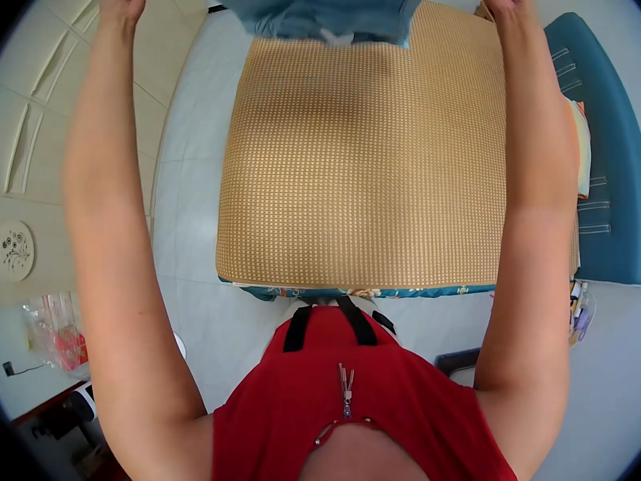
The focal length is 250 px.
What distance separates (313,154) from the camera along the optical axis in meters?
0.923

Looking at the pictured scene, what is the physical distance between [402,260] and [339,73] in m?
0.860

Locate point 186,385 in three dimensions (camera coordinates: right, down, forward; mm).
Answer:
(-115, 124, 159)

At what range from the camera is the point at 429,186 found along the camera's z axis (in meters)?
0.906

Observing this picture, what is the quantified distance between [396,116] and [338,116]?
0.814 feet

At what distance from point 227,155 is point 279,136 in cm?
25.2

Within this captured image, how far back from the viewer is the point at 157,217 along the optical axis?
1.399m

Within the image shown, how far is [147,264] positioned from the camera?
0.558 feet

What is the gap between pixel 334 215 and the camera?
922 mm

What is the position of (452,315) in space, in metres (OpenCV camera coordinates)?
(0.784, 0.464, 1.284)

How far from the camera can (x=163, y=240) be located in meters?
1.404

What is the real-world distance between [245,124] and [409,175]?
725 mm

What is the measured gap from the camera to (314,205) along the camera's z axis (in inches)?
36.67

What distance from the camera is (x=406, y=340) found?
1.490 meters

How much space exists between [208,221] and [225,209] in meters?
0.543

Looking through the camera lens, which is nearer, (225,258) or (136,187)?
(136,187)

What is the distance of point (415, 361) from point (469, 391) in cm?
10.5

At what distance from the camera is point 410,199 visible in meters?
0.908

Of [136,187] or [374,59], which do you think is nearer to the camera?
[136,187]

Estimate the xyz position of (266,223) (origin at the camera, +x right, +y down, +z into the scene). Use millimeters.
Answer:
(-212, -65, 942)
